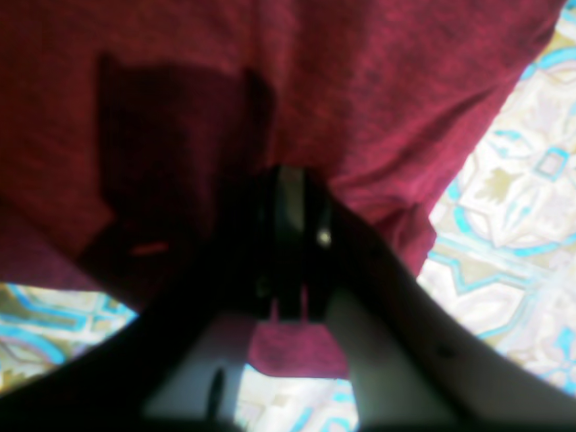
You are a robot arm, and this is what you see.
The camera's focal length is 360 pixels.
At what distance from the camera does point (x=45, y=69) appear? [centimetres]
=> ~10 cm
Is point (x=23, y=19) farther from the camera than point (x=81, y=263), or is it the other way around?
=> point (x=81, y=263)
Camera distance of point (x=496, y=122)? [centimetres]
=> ~14 cm
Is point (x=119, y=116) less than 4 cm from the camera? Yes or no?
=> no
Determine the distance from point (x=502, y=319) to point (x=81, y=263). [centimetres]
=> ~18 cm
